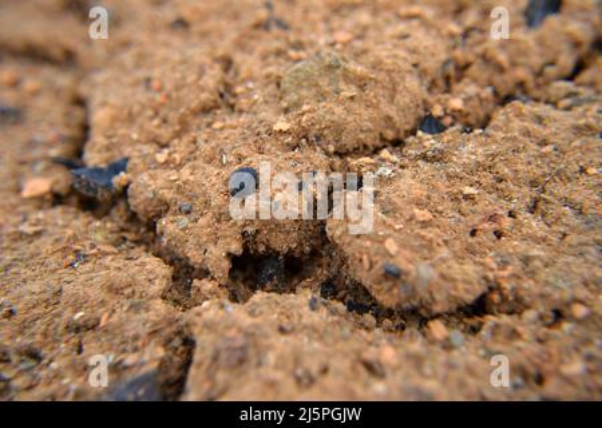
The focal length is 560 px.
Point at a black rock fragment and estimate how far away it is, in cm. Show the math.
Position in the image: (137, 389)
Endpoints: (103, 397), (159, 384)
Span in pixels = √((159 - 103)² + (397 - 384)²) = 57 px
Physical span ≈ 1.2 cm
Depth = focal length · physical span / span in pixels = 560 · 1.2 / 57 = 11.8 cm
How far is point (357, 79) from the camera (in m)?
0.155
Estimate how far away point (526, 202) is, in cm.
13.9
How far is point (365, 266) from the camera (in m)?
0.125
